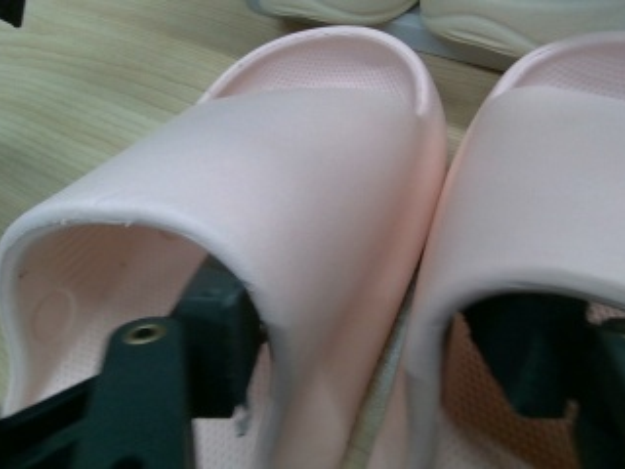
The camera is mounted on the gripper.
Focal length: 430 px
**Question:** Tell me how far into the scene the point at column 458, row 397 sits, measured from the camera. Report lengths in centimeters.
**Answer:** ~10.7 cm

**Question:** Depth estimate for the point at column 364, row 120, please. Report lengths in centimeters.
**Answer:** ~10.3 cm

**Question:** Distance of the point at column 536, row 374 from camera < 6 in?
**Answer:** yes

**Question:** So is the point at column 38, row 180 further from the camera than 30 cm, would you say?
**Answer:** no

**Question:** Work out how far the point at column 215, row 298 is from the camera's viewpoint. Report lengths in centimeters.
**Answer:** ~6.8 cm

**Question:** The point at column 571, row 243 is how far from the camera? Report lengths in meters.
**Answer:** ~0.061 m

